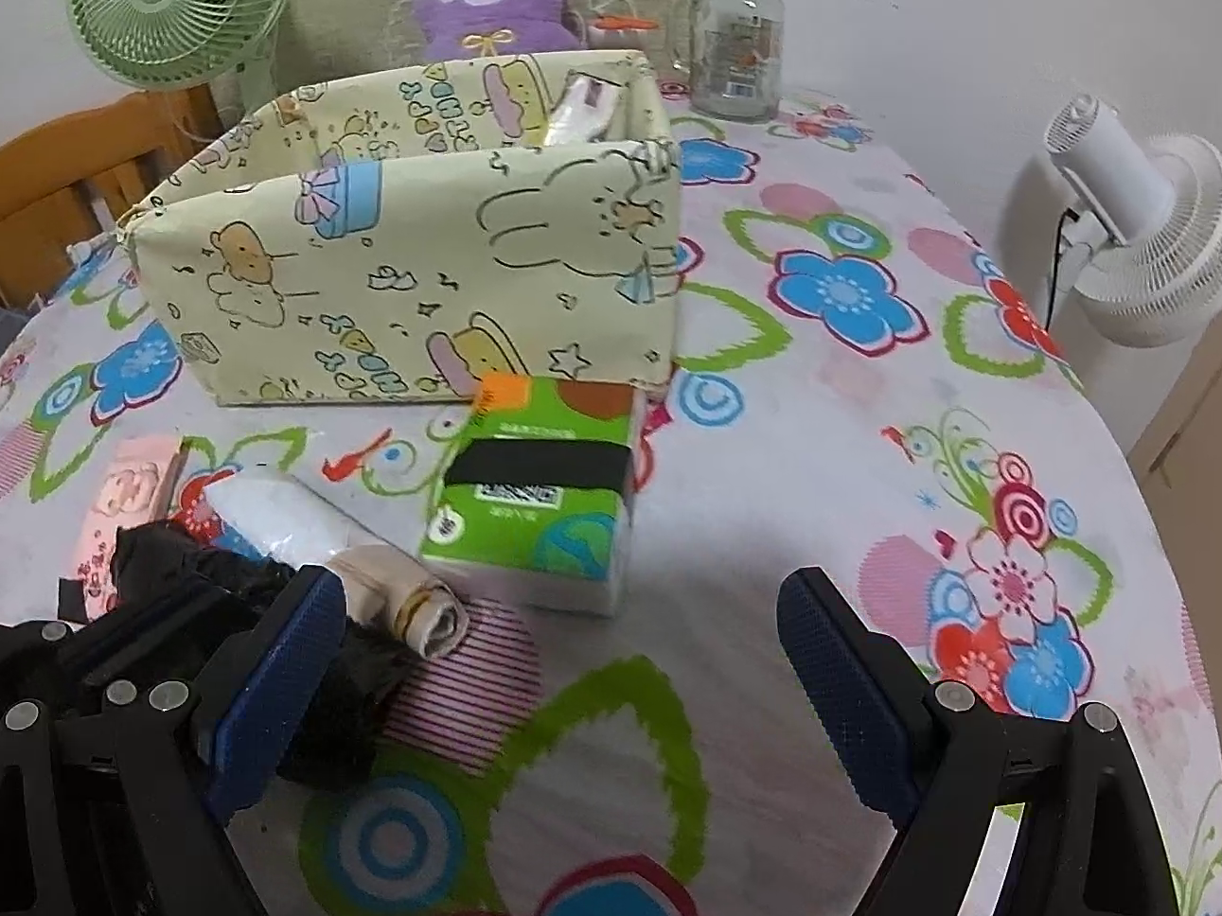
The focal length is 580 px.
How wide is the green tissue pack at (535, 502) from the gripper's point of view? 5.2 cm
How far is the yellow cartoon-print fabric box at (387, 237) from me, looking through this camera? 15.9 cm
